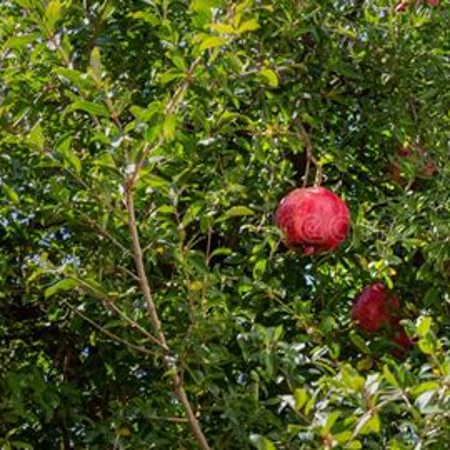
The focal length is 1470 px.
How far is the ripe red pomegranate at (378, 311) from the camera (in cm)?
294.5
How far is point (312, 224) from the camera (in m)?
2.771
